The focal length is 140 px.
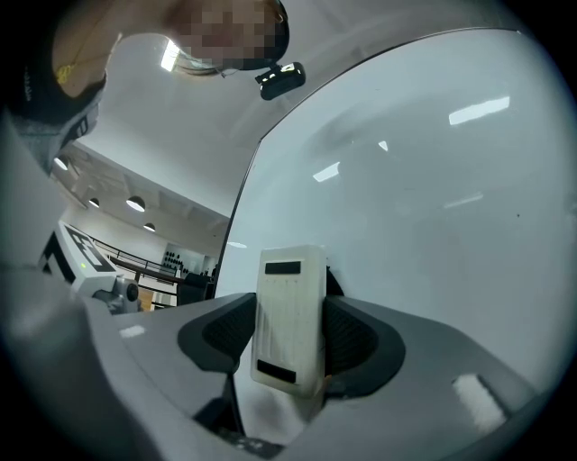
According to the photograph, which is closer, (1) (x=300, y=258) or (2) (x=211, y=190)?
(1) (x=300, y=258)

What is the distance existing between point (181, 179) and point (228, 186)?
892 millimetres

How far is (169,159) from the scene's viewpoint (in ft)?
5.630

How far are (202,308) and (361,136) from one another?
275 millimetres

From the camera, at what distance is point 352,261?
0.133 metres

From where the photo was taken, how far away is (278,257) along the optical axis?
0.323 ft

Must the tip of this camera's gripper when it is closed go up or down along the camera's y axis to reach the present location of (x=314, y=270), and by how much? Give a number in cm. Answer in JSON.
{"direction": "up", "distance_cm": 2.5}

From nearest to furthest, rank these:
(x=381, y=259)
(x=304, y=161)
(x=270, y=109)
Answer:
1. (x=381, y=259)
2. (x=304, y=161)
3. (x=270, y=109)

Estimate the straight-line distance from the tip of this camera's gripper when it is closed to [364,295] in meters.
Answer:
0.081

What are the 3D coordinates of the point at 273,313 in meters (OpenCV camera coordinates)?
(-0.011, 0.062, 0.087)

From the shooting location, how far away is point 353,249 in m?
0.137

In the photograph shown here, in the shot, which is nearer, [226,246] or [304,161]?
[304,161]

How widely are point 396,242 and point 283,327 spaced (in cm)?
12.2

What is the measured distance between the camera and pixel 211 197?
2.282 metres

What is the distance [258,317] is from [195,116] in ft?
10.163

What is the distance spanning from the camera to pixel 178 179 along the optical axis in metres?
1.844

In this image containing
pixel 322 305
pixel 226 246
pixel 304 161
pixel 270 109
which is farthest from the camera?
pixel 270 109

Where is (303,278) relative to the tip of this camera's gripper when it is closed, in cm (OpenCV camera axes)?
(1.7, -1.9, -2.2)

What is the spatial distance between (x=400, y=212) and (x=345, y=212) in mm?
62

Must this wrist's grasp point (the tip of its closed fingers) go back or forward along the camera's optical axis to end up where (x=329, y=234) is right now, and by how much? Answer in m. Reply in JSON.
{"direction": "forward", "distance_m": 0.058}

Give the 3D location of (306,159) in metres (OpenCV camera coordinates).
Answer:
(0.035, -0.136, 0.256)

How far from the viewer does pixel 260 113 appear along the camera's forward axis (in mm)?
2041

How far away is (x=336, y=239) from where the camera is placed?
155 millimetres

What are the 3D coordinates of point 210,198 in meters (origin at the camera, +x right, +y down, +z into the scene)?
(-1.434, -0.525, 2.267)

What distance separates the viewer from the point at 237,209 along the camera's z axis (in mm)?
426

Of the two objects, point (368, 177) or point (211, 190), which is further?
point (211, 190)

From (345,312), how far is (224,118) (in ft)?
10.020
